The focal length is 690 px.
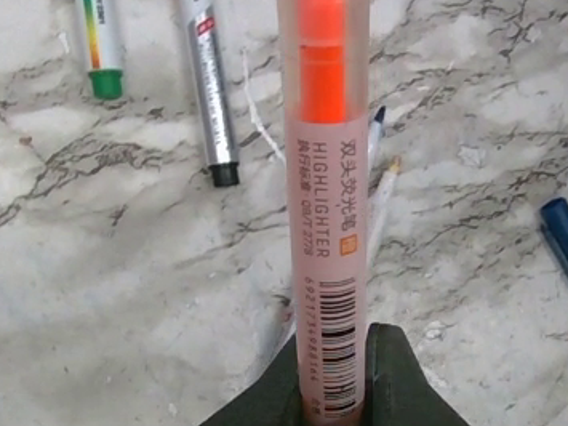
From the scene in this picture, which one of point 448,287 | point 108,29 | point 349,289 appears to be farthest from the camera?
point 448,287

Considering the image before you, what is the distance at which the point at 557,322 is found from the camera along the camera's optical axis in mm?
271

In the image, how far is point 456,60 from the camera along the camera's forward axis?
0.263 meters

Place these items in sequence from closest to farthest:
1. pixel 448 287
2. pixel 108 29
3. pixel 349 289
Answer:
pixel 349 289 < pixel 108 29 < pixel 448 287

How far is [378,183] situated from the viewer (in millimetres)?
255

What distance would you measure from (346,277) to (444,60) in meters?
0.192

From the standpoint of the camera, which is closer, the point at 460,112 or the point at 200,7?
the point at 200,7

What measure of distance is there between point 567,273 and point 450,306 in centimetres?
5.4

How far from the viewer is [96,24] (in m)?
0.227

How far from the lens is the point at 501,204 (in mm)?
266

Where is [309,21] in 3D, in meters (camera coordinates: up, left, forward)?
(0.020, -0.003, 0.076)

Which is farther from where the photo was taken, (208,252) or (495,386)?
(495,386)

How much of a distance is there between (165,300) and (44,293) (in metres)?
0.037

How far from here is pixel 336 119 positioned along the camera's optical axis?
80 millimetres

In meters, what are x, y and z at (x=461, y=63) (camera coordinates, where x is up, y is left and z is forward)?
(0.057, -0.069, 0.263)

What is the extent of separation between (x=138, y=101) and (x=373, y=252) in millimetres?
94

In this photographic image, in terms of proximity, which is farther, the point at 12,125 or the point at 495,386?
the point at 495,386

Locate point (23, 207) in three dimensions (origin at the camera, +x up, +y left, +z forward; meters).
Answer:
(0.001, 0.081, 0.231)

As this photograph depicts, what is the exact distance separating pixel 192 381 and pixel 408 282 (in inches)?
3.37

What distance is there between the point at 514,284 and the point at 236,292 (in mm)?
110

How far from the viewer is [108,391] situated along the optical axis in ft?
0.773

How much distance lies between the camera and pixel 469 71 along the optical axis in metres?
0.264

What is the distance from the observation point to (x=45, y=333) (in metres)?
0.232
